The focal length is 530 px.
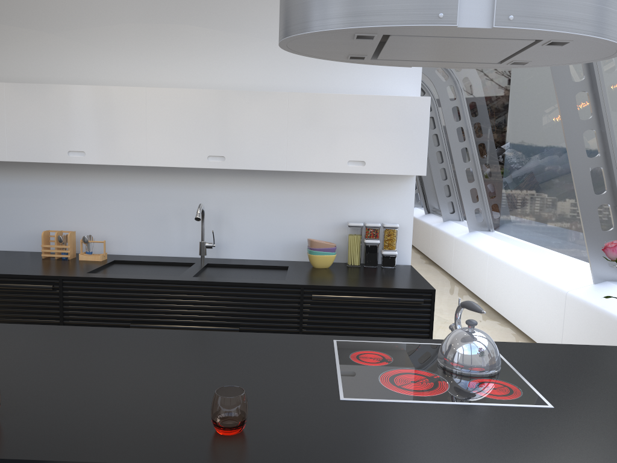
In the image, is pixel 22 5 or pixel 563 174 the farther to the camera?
pixel 563 174

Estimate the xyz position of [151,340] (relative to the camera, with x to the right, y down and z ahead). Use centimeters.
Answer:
(-61, 42, 208)

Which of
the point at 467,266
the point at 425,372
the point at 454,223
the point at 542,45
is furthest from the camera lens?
the point at 454,223

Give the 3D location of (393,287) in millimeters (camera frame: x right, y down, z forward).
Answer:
(506, 334, 3172)

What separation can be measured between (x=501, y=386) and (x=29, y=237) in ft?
11.6

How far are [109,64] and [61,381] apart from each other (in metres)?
2.81

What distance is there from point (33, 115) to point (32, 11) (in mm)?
842

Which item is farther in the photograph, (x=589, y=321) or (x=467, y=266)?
(x=467, y=266)

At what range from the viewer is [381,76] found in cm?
382

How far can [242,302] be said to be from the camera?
3.19 meters

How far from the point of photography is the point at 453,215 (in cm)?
923

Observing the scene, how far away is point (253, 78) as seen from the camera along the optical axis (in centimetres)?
383

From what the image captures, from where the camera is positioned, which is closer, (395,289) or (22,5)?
(395,289)

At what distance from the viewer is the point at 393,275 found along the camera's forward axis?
11.6ft

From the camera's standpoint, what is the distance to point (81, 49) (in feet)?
12.5

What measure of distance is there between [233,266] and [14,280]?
1.35 metres

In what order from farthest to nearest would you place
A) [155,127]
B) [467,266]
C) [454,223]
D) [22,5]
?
[454,223]
[467,266]
[22,5]
[155,127]

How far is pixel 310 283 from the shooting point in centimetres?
323

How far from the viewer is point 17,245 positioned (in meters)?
3.99

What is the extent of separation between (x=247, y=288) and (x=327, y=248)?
0.72 m

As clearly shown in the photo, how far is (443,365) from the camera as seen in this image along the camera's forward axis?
190 centimetres

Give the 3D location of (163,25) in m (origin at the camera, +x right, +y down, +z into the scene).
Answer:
(-1.03, -1.47, 3.79)

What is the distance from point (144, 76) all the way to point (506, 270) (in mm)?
4020
